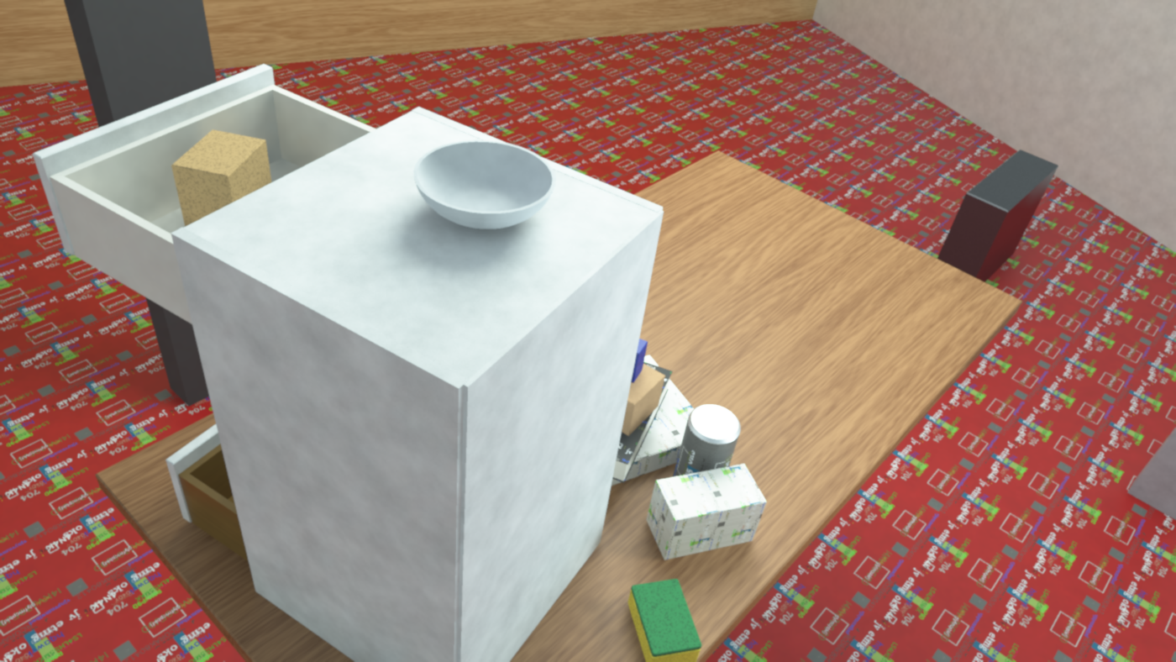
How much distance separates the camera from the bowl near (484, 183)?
76.4 centimetres
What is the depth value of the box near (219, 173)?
80.0 centimetres
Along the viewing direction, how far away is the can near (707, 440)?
106.4 centimetres
